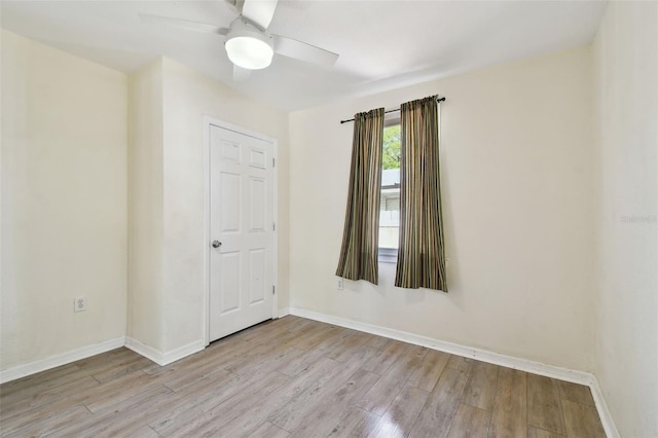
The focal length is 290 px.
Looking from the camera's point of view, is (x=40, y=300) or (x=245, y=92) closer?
(x=40, y=300)

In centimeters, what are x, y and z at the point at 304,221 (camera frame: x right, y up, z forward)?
(-30, -3, 355)

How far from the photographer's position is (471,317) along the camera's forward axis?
2.52 m

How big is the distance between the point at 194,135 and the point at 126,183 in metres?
0.79

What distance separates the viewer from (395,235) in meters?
3.03

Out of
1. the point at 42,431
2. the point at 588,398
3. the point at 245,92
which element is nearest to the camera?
the point at 42,431

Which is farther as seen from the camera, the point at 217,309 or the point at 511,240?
the point at 217,309

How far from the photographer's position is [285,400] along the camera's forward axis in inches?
74.9

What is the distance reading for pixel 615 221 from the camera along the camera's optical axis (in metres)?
1.63

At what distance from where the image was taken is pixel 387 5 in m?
1.77

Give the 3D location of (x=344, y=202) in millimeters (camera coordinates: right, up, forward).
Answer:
(178, 190, 3254)

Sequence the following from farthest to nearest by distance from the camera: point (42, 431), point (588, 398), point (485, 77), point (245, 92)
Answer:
1. point (245, 92)
2. point (485, 77)
3. point (588, 398)
4. point (42, 431)

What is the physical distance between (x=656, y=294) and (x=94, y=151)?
12.0 feet

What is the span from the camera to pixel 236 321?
298 cm

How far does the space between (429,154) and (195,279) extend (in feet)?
7.84

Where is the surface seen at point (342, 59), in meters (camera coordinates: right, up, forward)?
(0.11, 1.31, 2.38)

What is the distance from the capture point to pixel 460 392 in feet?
6.56

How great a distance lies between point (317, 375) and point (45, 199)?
97.9 inches

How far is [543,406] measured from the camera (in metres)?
1.84

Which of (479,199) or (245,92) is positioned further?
(245,92)

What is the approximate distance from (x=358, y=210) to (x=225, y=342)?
184 centimetres

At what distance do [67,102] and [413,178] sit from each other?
2974 millimetres

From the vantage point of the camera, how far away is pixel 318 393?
1985mm
